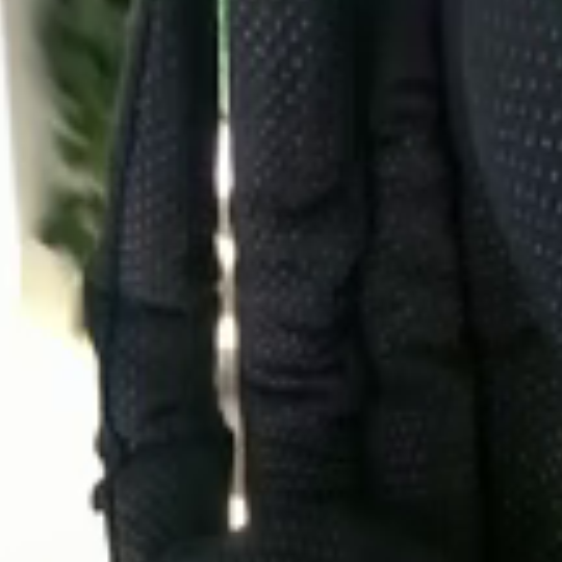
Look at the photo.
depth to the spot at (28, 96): 284.2 centimetres
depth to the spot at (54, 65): 291.7 centimetres
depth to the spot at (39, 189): 290.1 centimetres
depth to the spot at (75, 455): 313.7 centimetres
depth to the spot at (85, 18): 286.1 centimetres
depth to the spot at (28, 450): 289.6 centimetres
